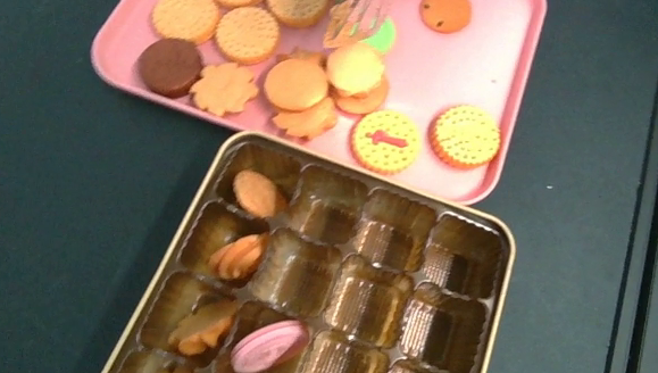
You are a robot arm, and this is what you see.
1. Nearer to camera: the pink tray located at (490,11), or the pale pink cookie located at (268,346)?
The pale pink cookie
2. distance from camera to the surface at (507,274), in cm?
26.7 centimetres
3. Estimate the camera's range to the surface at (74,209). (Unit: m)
0.343 metres
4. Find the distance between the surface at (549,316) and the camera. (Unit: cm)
31.4 centimetres
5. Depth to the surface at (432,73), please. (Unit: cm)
37.3 centimetres
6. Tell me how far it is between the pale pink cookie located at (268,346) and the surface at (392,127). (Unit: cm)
17.0 centimetres
